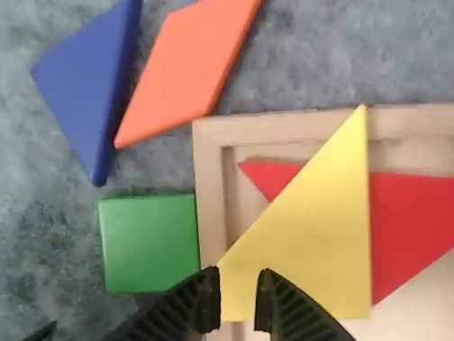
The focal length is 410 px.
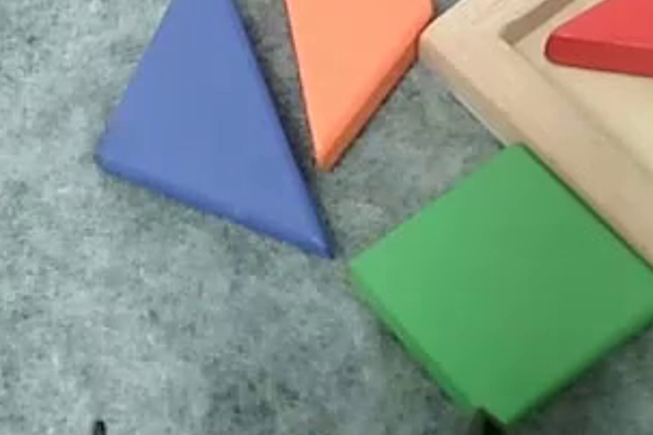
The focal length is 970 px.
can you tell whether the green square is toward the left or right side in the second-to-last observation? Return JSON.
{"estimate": "left"}
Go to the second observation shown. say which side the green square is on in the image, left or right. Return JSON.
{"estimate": "right"}
